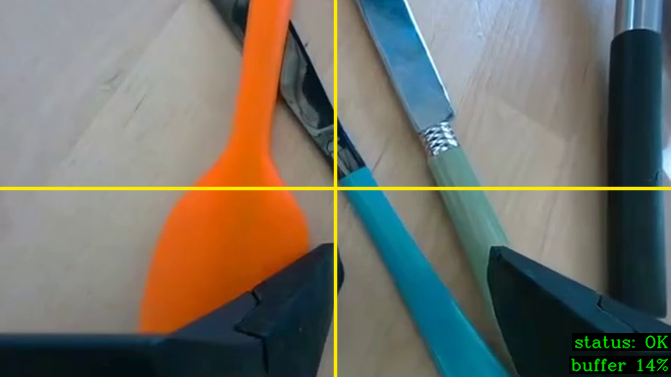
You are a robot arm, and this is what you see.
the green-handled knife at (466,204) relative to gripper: Right: 15 millimeters, then up: 17 millimeters, then forward: 2 millimeters
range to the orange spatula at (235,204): 94 millimeters
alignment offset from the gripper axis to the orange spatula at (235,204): Left: 44 millimeters, then up: 21 millimeters
